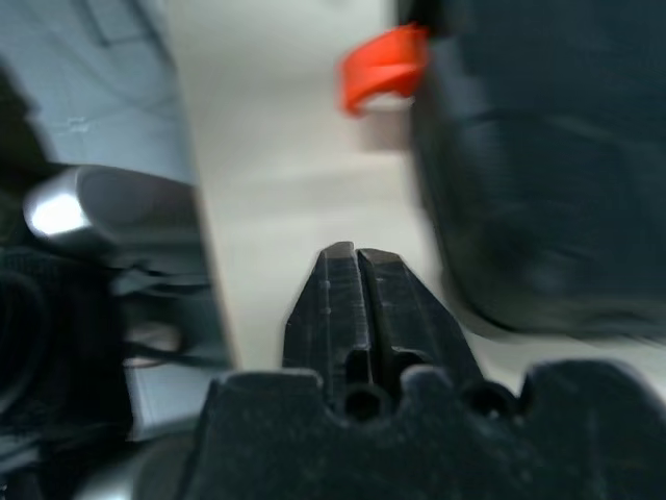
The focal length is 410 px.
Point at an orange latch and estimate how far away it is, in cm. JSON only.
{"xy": [387, 65], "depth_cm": 17.8}
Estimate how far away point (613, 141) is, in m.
0.15
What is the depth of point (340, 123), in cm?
21.6
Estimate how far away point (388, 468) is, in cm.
4.9
